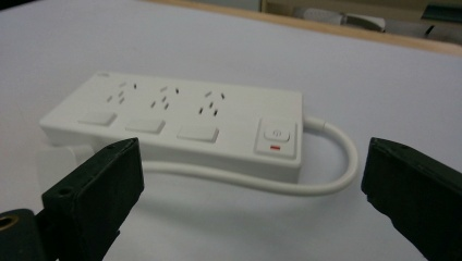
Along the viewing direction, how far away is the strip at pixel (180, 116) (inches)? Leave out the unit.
7.6
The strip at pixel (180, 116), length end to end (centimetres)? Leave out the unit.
20.9
